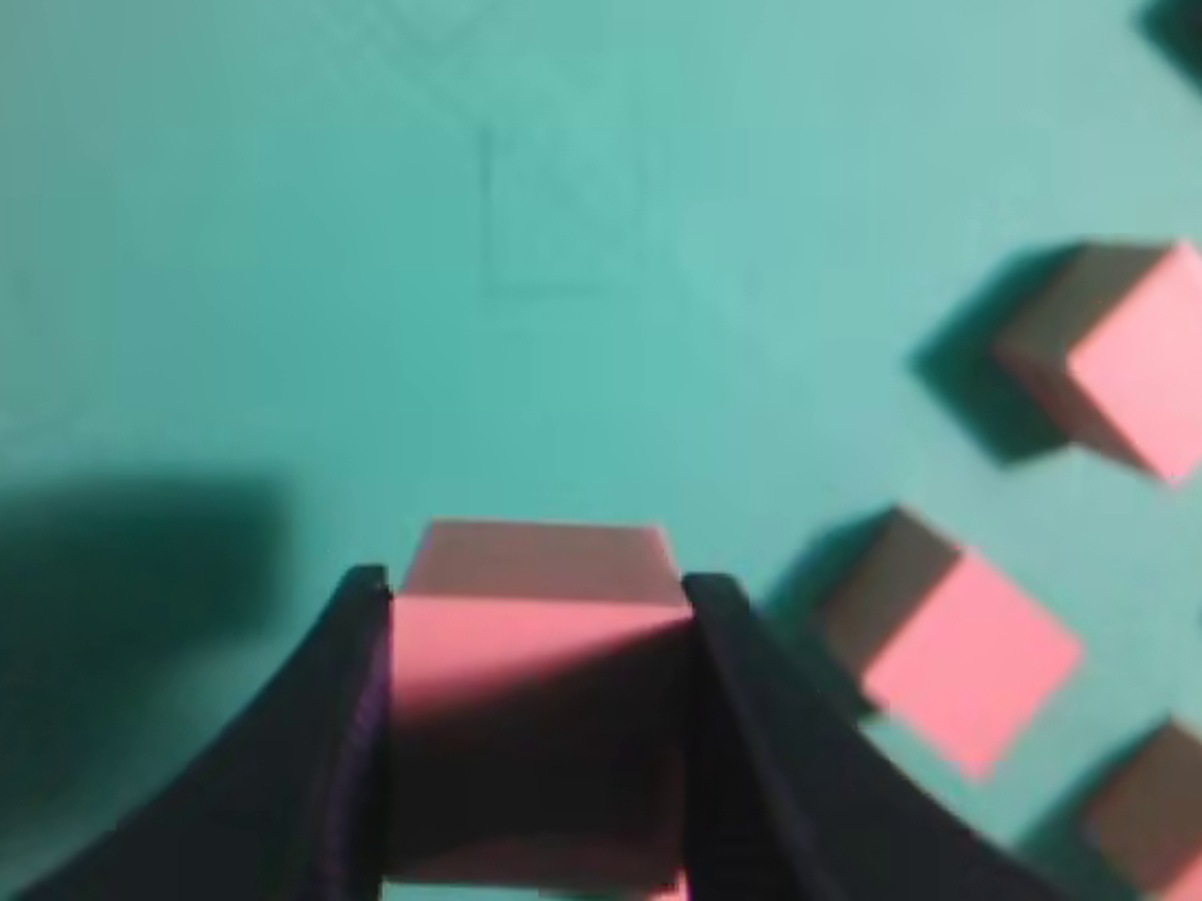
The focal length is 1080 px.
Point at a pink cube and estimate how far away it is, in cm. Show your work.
Location: (945, 647)
Edges: (888, 711), (999, 571)
Apparent size = √((999 − 888)² + (711 − 571)²) = 179 px
Physical size ≈ 3.1 cm
Distance from the camera = focal length × physical size / apparent size = 1080 × 3.1 / 179 = 18.7 cm
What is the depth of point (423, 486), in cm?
20.8
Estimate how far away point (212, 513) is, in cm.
20.6
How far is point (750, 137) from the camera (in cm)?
20.6
